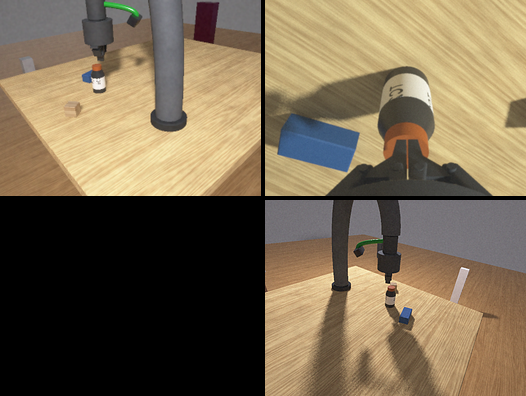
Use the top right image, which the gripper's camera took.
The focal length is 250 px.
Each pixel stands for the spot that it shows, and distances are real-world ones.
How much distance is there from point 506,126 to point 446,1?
0.471 ft

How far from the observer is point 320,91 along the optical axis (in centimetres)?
24.7

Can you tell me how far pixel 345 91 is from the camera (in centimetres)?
24.6

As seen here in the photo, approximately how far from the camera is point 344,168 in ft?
0.858

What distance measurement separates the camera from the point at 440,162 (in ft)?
0.957

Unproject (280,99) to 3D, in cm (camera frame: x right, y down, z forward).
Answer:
(-11.2, 0.2, 25.4)

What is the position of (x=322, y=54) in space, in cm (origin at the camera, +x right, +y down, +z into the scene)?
(-6.4, -3.8, 22.8)

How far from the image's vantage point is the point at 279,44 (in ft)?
0.736

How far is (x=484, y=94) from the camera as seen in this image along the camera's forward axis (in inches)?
9.54

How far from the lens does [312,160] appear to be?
0.842 ft

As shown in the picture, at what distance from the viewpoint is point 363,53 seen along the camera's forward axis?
0.738ft

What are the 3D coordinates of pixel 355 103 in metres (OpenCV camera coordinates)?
(-0.039, 0.006, 0.253)

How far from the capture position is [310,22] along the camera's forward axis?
0.699ft
